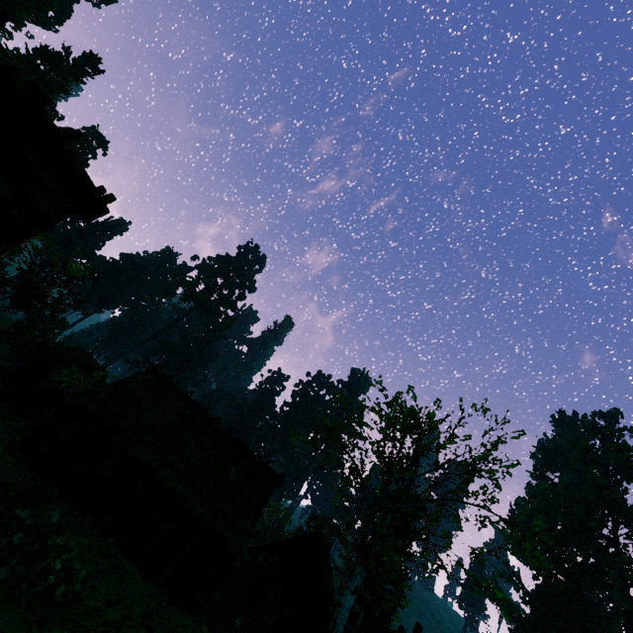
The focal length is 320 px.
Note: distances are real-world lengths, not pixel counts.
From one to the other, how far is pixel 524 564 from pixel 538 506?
1411cm

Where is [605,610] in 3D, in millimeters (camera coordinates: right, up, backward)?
(57329, -58309, -62719)

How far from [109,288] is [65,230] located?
14.1m

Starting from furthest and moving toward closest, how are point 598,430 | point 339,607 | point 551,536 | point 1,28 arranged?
point 598,430 → point 551,536 → point 1,28 → point 339,607

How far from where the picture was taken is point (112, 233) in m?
75.6

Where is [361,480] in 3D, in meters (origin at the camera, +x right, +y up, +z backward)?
(2.73, -9.95, -19.23)

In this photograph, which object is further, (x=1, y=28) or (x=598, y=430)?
(x=598, y=430)

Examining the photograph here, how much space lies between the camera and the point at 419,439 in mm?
19594

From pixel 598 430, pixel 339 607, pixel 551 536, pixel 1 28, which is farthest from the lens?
pixel 598 430

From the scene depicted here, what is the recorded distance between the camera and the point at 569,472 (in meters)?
64.8

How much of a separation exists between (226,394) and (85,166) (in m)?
55.2

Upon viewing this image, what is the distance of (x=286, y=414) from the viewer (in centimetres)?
7831

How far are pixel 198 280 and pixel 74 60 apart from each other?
42.5 metres

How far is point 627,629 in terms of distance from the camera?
47.3 meters

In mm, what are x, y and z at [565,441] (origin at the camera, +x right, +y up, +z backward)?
(58110, -29228, -73938)

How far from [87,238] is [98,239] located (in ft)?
7.76

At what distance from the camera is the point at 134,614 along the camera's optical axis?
1135cm

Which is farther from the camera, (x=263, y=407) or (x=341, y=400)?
(x=263, y=407)

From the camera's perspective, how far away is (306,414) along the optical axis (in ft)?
257

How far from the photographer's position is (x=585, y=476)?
193ft

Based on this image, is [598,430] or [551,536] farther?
[598,430]

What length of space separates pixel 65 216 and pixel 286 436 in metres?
78.2

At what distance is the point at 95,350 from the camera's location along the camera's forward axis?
75062 millimetres
